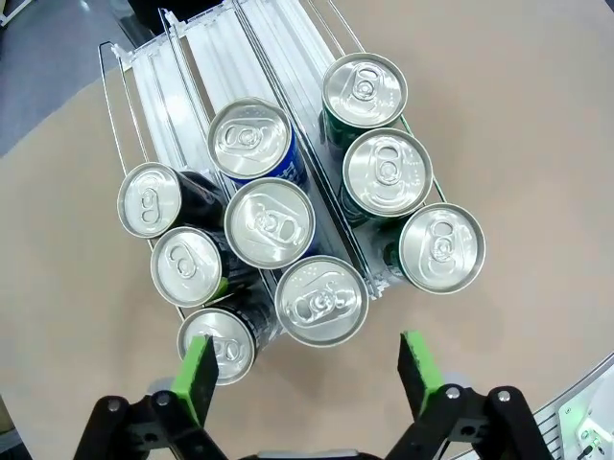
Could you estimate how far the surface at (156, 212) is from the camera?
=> about 21.5 centimetres
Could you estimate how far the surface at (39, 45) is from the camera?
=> about 136.1 centimetres
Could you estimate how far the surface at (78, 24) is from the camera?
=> about 135.1 centimetres
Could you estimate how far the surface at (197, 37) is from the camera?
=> about 34.7 centimetres
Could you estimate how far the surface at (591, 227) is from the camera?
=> about 30.9 centimetres
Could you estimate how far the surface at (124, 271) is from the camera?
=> about 34.6 centimetres
